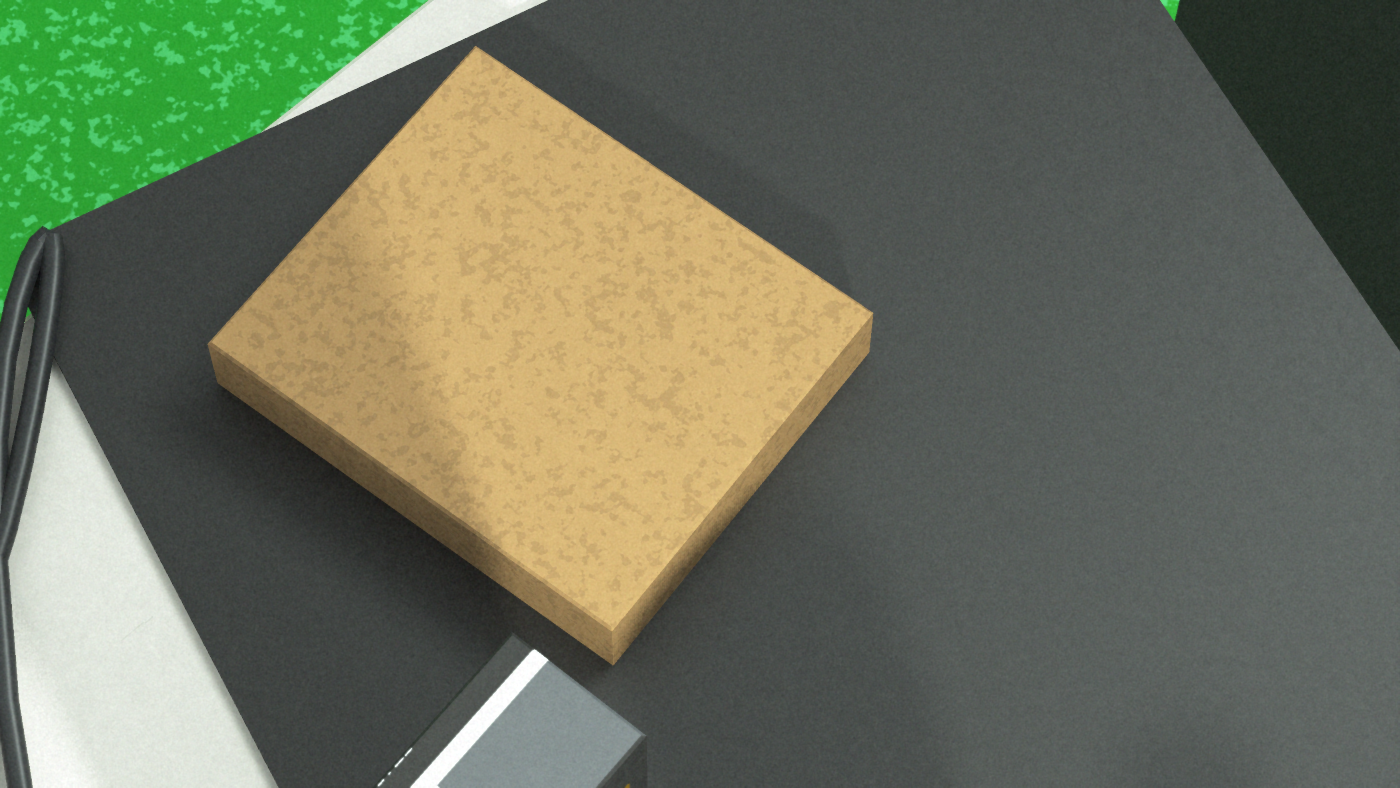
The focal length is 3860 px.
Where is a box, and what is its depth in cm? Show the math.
Position in the image: (542, 351)
Edges: (337, 199), (751, 495)
Size in pixels = sqrt((751 - 337)^2 + (495 - 199)^2) = 509 px
Physical size ≈ 13.7 cm
Distance = focal length * physical size / size in pixels = 3860 * 13.7 / 509 = 103.9 cm
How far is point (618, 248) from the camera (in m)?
1.032
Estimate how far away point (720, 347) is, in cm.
102.0
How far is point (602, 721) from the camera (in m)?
0.811
